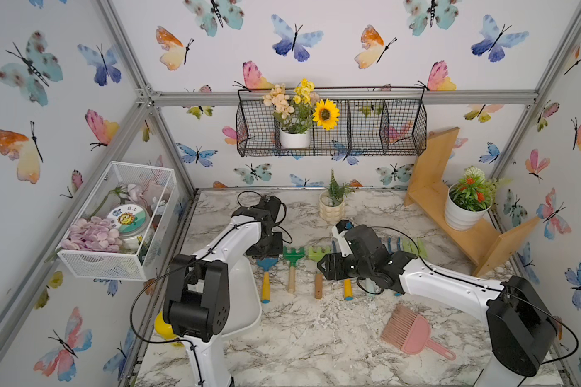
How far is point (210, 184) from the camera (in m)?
1.251
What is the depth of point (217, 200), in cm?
119.6
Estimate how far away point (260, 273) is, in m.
1.002
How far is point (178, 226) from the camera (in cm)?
119.0
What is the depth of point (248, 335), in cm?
88.0
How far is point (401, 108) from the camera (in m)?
0.957
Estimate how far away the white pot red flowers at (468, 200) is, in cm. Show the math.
Endpoints: (450, 226), (485, 175)
Physical size ~ 18.3 cm
Size in the image = sqrt((485 - 450)**2 + (226 - 175)**2) = 62 px
Focal length ~ 310 px
Depth = focal length * physical size / size in the image = 310 * 18.3 / 62 = 91.5 cm
